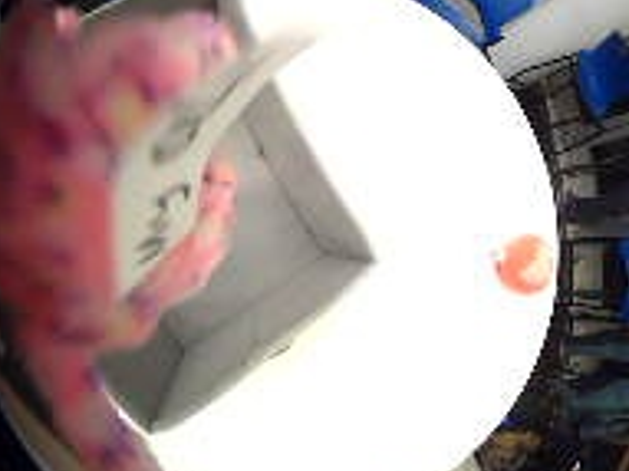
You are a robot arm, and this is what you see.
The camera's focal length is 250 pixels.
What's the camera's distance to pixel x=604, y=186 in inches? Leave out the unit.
49.8

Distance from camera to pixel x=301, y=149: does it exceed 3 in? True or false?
true

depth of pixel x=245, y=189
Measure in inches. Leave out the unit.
12.1

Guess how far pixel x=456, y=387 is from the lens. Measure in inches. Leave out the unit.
14.6

